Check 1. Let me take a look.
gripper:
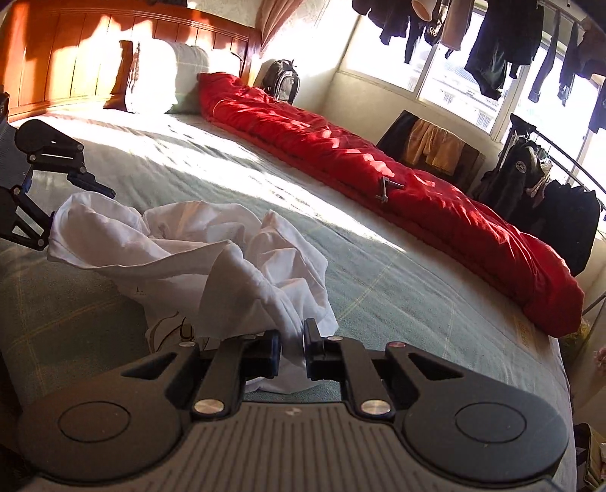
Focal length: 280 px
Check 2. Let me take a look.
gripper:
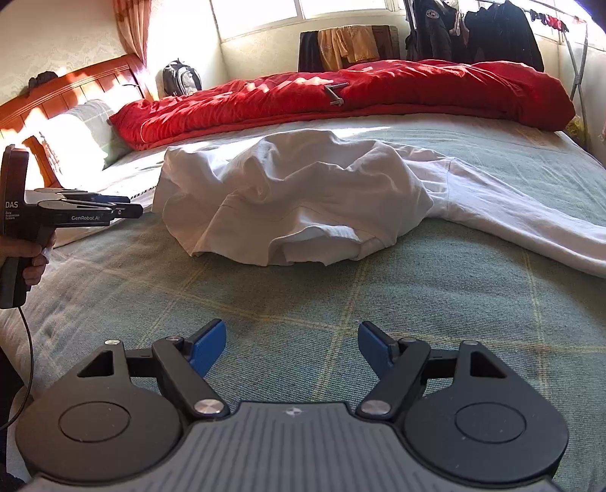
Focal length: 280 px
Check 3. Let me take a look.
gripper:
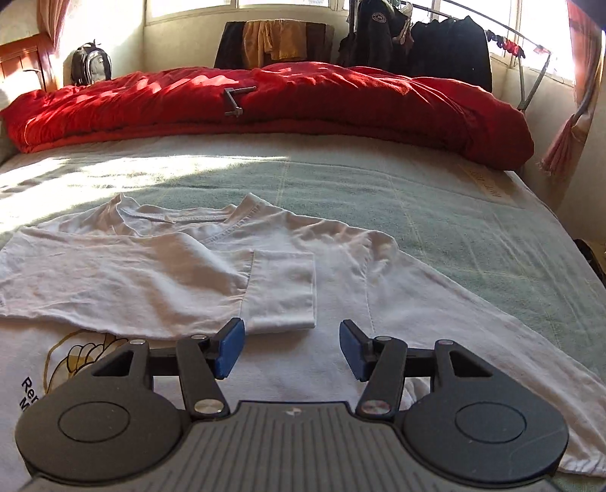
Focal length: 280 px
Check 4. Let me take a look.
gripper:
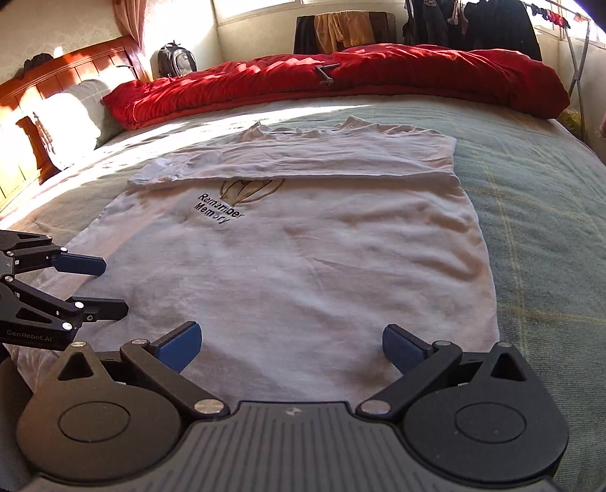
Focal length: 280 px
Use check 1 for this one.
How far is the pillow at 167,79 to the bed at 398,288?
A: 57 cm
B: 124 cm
B
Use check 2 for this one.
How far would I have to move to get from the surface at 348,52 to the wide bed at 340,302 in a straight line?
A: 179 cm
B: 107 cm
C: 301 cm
A
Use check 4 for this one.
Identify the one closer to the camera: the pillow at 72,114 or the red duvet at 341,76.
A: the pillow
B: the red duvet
B
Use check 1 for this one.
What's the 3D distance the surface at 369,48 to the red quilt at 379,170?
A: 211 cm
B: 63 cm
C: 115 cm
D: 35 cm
A
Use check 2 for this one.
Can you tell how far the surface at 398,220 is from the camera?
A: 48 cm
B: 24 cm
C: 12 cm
B
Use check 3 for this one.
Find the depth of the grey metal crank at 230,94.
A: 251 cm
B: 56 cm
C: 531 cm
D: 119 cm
B
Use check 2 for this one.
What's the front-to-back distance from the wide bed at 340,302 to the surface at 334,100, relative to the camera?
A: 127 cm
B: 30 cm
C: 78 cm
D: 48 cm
D
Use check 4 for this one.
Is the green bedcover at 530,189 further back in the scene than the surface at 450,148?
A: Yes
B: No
B
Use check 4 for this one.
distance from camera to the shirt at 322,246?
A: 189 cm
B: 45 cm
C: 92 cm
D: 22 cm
D
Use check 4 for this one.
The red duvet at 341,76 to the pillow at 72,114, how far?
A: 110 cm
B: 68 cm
A
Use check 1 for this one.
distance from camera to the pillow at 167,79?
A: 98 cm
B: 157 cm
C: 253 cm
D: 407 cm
A
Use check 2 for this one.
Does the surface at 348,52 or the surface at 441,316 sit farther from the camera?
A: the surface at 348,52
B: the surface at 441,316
A
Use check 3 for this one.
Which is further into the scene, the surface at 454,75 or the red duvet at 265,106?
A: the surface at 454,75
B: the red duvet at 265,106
A
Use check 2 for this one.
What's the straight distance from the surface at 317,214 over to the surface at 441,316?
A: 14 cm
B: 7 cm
A
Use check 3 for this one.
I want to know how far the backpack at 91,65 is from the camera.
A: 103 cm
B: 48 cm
A
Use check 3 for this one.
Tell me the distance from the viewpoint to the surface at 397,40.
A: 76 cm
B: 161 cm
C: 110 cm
C
